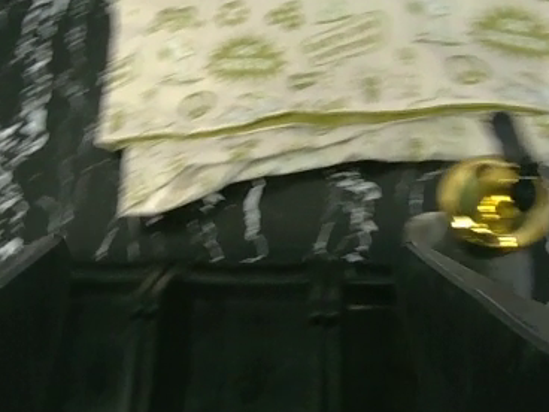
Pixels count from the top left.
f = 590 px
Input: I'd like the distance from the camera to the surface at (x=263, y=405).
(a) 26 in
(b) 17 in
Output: b
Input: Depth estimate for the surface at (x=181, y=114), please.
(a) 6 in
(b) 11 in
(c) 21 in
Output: c
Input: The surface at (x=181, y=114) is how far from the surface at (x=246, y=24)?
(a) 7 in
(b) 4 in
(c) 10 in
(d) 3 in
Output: b
